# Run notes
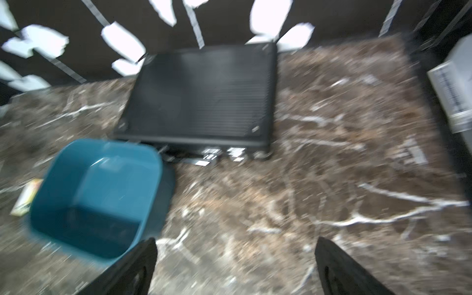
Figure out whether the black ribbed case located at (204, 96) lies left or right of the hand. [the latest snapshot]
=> left
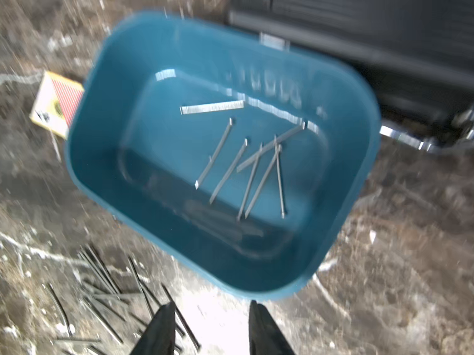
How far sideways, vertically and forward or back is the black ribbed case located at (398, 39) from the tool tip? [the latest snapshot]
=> 0.120m to the right, 0.109m up and 0.099m forward to reach the black ribbed case located at (398, 39).
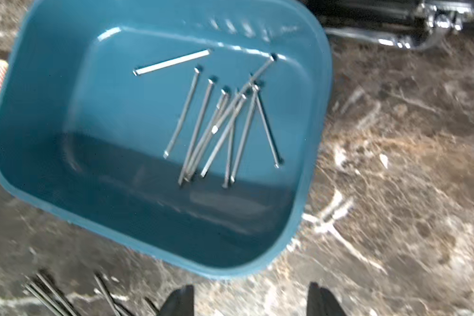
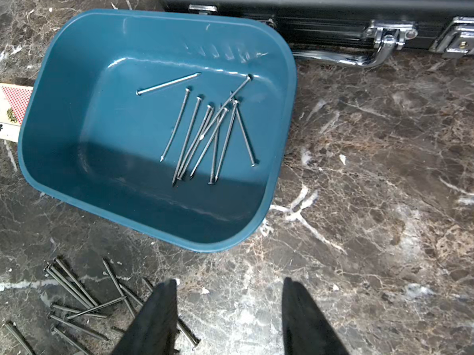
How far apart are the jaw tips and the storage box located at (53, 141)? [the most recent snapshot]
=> I'd put it at 0.261m.
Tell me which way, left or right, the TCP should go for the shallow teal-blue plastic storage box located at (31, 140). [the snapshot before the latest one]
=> That's left.
